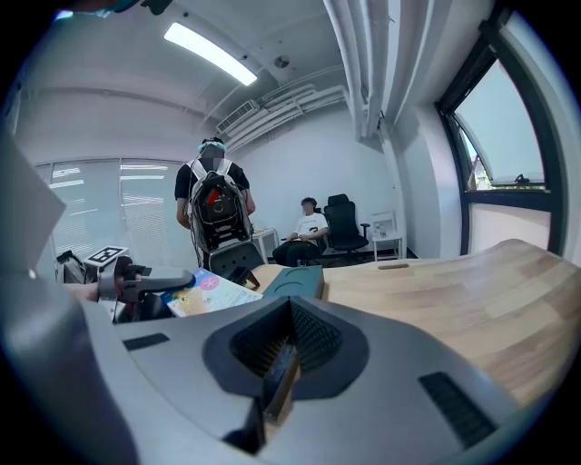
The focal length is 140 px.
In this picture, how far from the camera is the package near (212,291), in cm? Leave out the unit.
17.1
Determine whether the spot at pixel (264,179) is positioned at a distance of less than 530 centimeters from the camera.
yep
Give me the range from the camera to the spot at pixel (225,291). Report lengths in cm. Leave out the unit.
17.7
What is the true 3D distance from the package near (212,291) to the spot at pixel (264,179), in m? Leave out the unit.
3.000
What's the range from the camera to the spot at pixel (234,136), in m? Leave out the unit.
2.414
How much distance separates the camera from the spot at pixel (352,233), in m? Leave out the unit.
2.133
